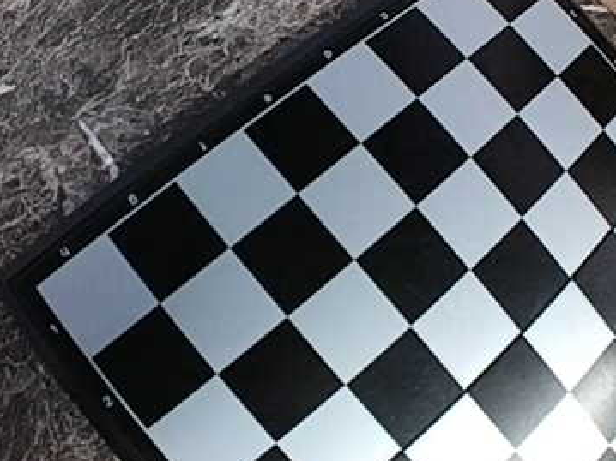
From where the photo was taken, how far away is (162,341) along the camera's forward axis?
0.20 m

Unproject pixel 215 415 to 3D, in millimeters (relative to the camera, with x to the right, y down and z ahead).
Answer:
(-31, 64, 195)

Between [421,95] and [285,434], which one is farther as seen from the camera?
[421,95]

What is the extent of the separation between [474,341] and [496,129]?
86mm

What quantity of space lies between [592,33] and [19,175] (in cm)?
26.6

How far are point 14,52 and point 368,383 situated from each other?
7.94 inches

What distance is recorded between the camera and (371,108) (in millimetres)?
224

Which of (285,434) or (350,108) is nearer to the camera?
(285,434)

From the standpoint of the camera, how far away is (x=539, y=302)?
217 mm

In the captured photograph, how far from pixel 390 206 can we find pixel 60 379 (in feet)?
0.44

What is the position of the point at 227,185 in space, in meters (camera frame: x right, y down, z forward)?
(-0.029, -0.016, 0.211)

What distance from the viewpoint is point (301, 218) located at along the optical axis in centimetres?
21.2

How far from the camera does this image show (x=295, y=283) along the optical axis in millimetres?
207

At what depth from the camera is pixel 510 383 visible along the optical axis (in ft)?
0.69

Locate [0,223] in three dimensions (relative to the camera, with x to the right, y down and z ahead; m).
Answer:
(-0.123, -0.002, 0.214)

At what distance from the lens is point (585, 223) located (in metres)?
0.23

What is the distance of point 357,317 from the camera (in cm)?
20.7

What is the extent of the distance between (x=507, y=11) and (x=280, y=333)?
0.17 meters

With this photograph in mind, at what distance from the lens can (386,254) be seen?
213 mm

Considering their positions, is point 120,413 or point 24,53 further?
point 24,53

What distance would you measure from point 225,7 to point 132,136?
2.82 inches
